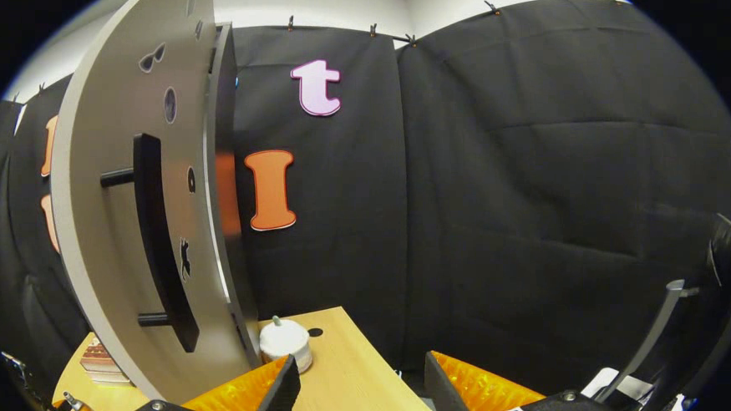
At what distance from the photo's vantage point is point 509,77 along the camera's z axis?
28.2cm

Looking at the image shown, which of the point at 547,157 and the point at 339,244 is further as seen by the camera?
the point at 339,244

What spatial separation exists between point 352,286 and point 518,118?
0.405m

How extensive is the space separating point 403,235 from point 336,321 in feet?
0.694

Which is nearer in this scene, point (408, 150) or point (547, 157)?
point (547, 157)

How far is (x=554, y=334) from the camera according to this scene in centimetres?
24.9

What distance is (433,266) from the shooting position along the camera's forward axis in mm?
450

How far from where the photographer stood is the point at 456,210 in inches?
15.92

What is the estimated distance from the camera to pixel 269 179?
375mm

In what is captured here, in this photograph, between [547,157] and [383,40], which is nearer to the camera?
[547,157]

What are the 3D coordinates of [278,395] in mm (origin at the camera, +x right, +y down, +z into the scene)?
(-36, 87, 78)

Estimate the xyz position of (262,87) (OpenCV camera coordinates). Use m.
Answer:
(-0.155, -0.213, 0.355)

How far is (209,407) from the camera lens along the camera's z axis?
54mm

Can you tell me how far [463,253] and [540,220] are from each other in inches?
5.85

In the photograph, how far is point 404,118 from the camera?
18.33 inches

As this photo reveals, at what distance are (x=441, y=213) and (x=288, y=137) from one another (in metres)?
0.280

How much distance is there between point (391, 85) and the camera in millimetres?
442
